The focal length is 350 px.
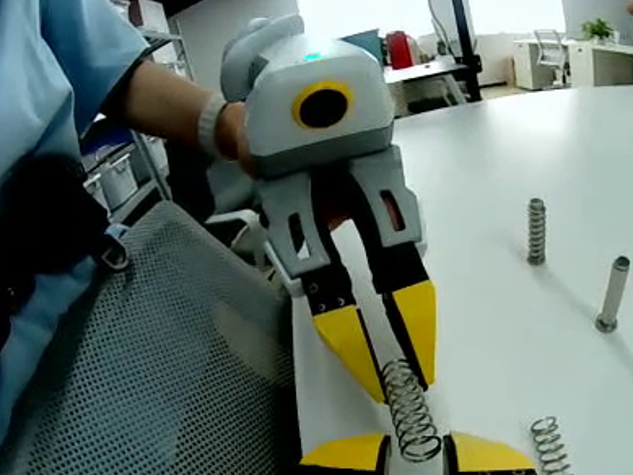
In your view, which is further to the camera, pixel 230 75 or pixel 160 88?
pixel 160 88

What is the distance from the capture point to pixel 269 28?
15.4cm

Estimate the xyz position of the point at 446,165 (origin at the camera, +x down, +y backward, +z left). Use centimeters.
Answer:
(-11.1, -47.8, -18.8)

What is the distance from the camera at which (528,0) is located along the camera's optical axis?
117.65 inches

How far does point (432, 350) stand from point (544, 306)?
0.438 feet

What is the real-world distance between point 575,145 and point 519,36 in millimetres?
4281

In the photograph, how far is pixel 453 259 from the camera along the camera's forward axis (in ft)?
0.97

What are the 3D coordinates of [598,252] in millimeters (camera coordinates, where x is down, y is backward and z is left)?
(8, -228, -242)

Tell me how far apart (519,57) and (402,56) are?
218.1cm

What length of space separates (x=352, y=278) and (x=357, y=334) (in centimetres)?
17.8

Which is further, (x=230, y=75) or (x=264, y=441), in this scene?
(x=264, y=441)

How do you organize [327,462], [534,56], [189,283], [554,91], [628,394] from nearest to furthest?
1. [327,462]
2. [628,394]
3. [189,283]
4. [554,91]
5. [534,56]

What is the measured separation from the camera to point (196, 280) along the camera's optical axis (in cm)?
28.3

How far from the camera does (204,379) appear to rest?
9.01 inches

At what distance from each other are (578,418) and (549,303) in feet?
0.33

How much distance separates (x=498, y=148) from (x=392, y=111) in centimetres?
39.7

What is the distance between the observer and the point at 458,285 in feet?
0.87

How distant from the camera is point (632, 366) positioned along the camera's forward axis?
137 millimetres

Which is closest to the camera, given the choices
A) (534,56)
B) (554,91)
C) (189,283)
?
(189,283)

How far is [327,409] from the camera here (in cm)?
21.5

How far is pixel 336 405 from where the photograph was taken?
21.4cm

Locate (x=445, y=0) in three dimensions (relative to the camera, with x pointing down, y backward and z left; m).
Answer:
(-2.813, -3.133, -1.255)
